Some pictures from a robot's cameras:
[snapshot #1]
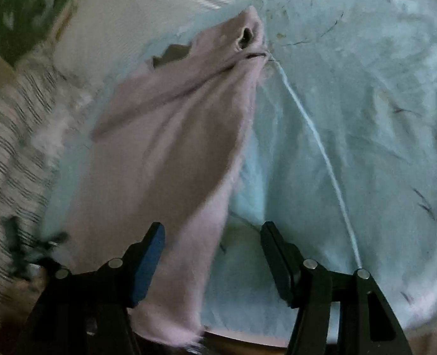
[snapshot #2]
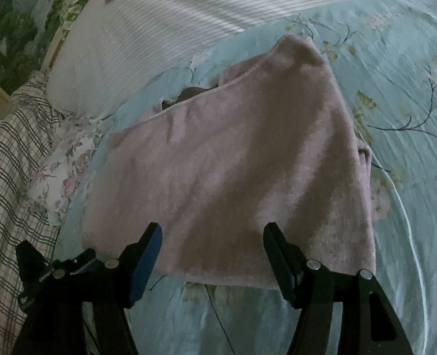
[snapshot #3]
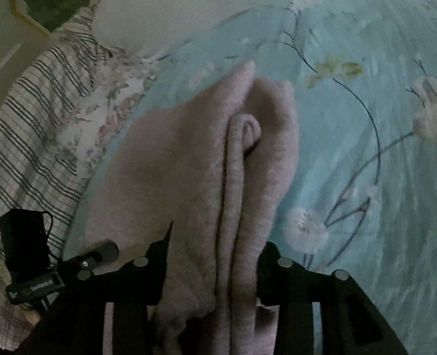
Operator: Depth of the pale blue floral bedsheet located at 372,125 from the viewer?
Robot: The pale blue floral bedsheet located at 372,125 sits 12 cm from the camera.
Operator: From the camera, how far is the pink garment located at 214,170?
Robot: The distance between the lens and the pink garment located at 214,170 is 10 cm.
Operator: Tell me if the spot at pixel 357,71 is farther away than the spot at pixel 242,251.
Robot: Yes.
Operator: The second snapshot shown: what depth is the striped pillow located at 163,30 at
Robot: The estimated depth of the striped pillow located at 163,30 from the camera is 37 cm.
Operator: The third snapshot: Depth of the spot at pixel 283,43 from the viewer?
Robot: From the lens, the spot at pixel 283,43 is about 22 cm away.
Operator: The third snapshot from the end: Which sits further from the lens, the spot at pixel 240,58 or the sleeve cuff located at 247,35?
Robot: Of the pair the sleeve cuff located at 247,35 and the spot at pixel 240,58, the one farther out is the sleeve cuff located at 247,35.
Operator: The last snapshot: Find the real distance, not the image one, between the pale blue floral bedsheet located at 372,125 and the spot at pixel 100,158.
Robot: A string stretched from the pale blue floral bedsheet located at 372,125 to the spot at pixel 100,158 would measure 63 cm.
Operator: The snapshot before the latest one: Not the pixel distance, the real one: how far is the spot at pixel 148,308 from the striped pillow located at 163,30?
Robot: The distance of the spot at pixel 148,308 from the striped pillow located at 163,30 is about 57 cm.
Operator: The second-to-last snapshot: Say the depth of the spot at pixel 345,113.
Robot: The camera's distance to the spot at pixel 345,113 comes out to 14 cm.
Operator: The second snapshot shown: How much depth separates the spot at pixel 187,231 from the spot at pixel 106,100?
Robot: Taking the spot at pixel 187,231 as the reference, the spot at pixel 106,100 is farther away by 35 cm.
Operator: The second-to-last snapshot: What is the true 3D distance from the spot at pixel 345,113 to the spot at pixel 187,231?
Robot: The 3D distance between the spot at pixel 345,113 and the spot at pixel 187,231 comes to 20 cm.
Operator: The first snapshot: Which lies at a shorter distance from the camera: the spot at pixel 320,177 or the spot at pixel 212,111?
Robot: In the comparison between the spot at pixel 320,177 and the spot at pixel 212,111, the closer to the camera is the spot at pixel 320,177.
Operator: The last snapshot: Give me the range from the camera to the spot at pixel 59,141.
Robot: The camera's distance to the spot at pixel 59,141 comes out to 47 cm.
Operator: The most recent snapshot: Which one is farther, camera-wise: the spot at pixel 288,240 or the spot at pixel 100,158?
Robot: Of the spot at pixel 288,240 and the spot at pixel 100,158, the more remote from the camera is the spot at pixel 100,158.
